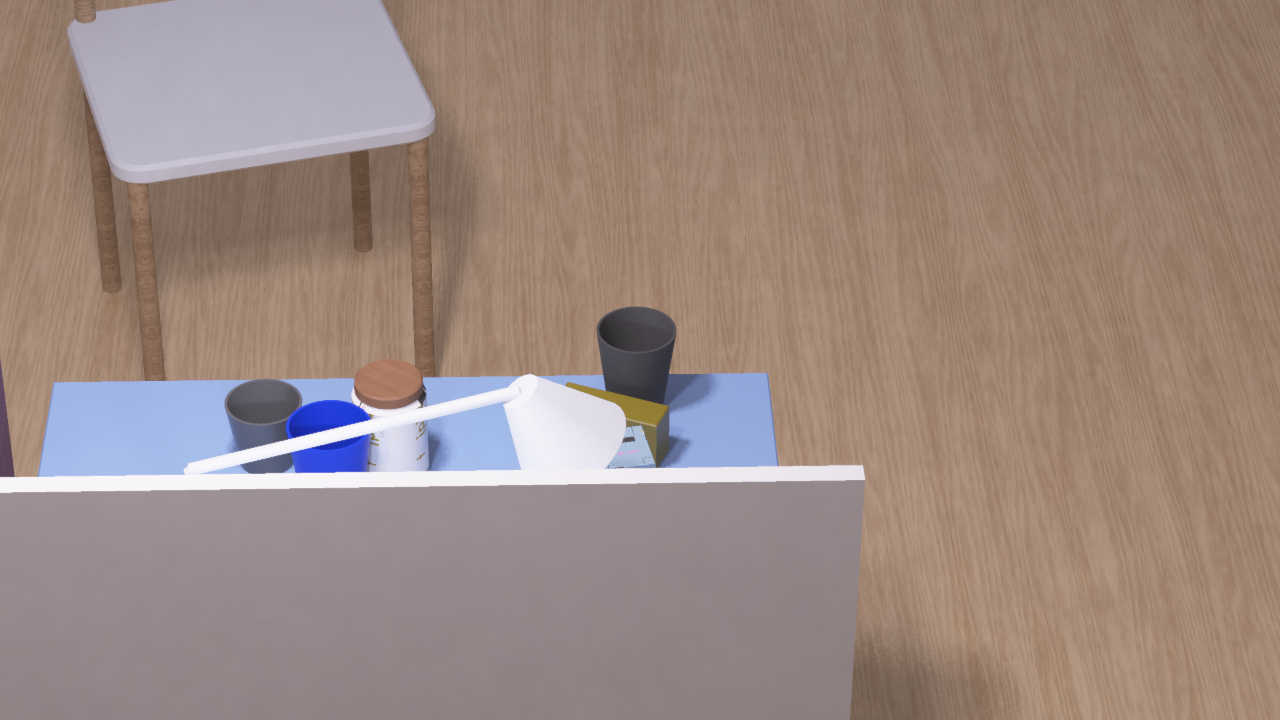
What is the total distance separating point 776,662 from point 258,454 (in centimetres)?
56.1

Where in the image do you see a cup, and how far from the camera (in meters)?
(262, 420), 3.696 meters

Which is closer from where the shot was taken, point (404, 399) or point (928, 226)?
point (404, 399)

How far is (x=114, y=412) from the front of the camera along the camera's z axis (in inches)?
147.85

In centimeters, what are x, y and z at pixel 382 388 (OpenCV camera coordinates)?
(-26.8, 3.0, 358.9)

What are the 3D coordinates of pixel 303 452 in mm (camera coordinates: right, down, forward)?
(-345, 95, 3538)

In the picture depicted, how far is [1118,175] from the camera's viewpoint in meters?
5.360

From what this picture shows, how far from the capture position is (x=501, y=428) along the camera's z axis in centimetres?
374.0

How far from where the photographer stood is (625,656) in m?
2.989

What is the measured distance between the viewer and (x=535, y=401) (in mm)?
3222

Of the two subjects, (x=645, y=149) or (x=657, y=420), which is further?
(x=645, y=149)

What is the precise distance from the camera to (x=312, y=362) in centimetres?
494.1

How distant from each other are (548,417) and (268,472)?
54.0 centimetres

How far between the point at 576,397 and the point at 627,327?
51.9cm

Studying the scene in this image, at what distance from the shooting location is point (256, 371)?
4.922 meters

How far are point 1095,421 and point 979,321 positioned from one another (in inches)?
11.00

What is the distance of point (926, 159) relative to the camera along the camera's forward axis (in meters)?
5.391

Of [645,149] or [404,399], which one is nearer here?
[404,399]
